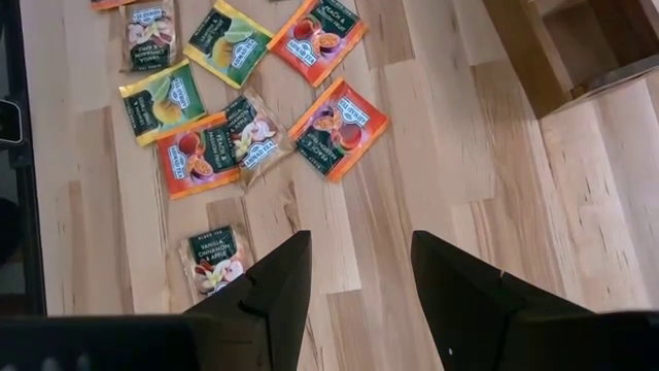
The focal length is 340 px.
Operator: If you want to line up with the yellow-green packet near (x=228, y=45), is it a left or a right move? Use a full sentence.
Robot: To grasp the yellow-green packet near (x=228, y=45), the jaws have to slide left.
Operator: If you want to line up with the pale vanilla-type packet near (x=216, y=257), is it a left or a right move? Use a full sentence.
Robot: To grasp the pale vanilla-type packet near (x=216, y=257), the jaws have to slide left.
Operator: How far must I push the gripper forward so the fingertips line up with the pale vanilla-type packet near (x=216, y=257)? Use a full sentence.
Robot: Projected onto the approach axis, the distance from the fingertips to the pale vanilla-type packet near (x=216, y=257) comes to 6.7 in.
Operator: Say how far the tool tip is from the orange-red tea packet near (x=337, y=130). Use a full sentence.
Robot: Measured at the fingertips, my distance to the orange-red tea packet near (x=337, y=130) is 8.1 in.
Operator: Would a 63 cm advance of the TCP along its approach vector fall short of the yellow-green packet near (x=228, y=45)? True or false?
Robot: false
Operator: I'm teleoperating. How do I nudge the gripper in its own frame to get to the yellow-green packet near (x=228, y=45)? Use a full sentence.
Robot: Measured from the fingertips in the end effector's frame, the yellow-green packet near (x=228, y=45) lies 4.6 in left, 2.7 in up and 10.2 in forward.
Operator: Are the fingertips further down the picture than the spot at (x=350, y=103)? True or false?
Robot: True.
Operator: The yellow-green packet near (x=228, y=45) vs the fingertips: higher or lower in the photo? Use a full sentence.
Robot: In the photo, the yellow-green packet near (x=228, y=45) appears higher than the fingertips.
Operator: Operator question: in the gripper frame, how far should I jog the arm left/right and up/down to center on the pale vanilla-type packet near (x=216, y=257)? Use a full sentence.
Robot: The alignment correction needed for the pale vanilla-type packet near (x=216, y=257) in the gripper's own frame is 4.8 in left and 4.5 in down.
